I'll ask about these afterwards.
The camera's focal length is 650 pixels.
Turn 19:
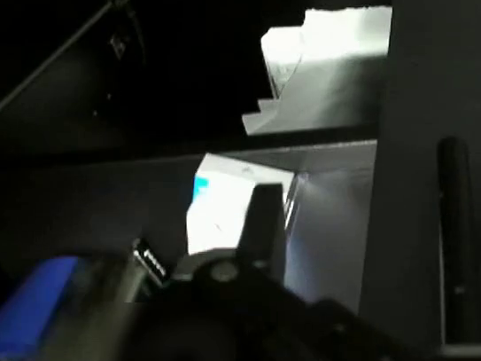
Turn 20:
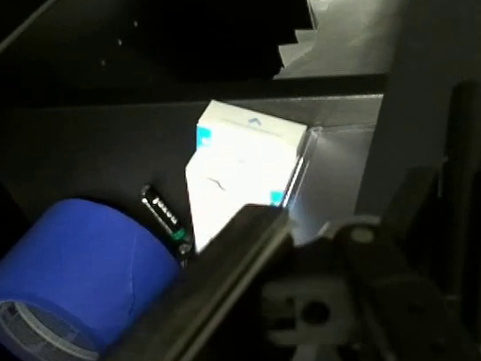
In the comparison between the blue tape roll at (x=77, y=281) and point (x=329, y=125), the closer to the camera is point (x=329, y=125).
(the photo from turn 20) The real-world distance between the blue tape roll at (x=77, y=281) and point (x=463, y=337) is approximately 355 mm.
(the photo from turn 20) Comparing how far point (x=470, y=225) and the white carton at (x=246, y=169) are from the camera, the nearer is point (x=470, y=225).
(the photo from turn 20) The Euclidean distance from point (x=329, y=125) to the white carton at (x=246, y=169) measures 49 mm.
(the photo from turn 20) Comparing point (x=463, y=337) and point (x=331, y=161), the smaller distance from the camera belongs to point (x=463, y=337).
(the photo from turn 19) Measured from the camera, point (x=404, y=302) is 230 mm away.
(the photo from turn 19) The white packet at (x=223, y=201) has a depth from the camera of 382 mm.
